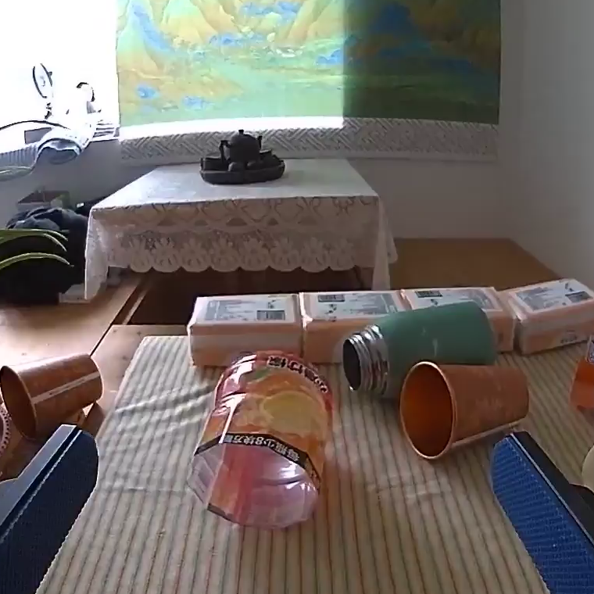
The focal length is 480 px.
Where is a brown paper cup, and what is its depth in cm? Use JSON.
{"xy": [486, 406], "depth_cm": 31.6}
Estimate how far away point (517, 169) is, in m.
1.73
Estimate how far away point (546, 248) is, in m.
1.55
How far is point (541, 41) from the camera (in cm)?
139.6
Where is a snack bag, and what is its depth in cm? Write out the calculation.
Location: (277, 395)
Endpoints: (204, 425), (325, 452)
Apparent size = sqrt((325 - 204)**2 + (452 - 425)**2) = 124 px
Real size ~ 7.3 cm
Distance = focal length * real size / apparent size = 480 * 7.3 / 124 = 28.3 cm
